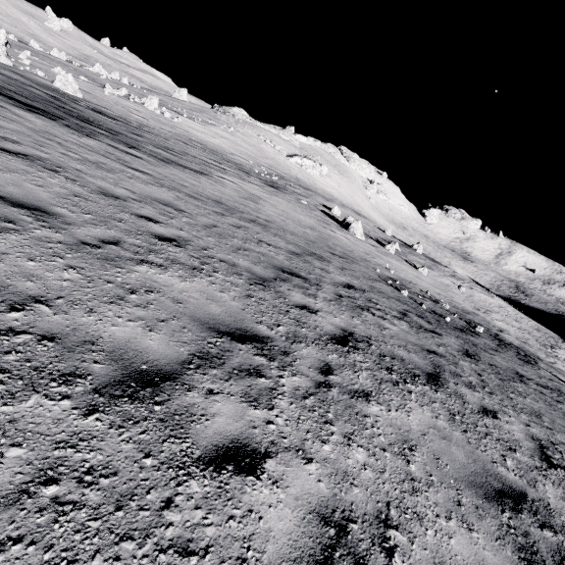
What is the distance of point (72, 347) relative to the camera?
9.88ft

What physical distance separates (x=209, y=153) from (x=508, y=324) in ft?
98.5

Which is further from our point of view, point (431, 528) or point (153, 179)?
point (153, 179)

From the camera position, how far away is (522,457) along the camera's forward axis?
543 cm

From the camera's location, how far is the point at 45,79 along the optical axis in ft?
71.3

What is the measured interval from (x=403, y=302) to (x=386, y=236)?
2817 centimetres

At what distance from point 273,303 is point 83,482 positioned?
4.28m

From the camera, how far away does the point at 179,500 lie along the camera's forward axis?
7.61 feet

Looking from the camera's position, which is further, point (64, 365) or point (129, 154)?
point (129, 154)

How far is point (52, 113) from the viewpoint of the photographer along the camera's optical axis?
506 inches

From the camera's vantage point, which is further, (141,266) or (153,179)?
(153,179)

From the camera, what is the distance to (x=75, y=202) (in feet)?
19.6

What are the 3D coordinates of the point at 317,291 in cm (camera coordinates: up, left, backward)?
(-23, -89, -811)

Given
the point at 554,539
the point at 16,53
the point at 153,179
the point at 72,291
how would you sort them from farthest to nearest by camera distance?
the point at 16,53 → the point at 153,179 → the point at 554,539 → the point at 72,291

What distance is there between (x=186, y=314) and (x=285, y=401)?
1807 mm

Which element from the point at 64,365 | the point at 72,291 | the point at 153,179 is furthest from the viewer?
the point at 153,179

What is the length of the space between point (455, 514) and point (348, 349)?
2776 millimetres

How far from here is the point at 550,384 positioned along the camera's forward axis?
39.2ft

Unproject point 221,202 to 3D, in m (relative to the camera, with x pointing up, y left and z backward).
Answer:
(3.32, 2.54, -12.81)

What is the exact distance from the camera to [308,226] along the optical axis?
62.9ft

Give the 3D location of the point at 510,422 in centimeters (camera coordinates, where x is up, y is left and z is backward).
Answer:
(-280, -458, -650)

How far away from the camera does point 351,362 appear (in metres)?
5.52

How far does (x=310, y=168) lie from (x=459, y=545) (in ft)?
217
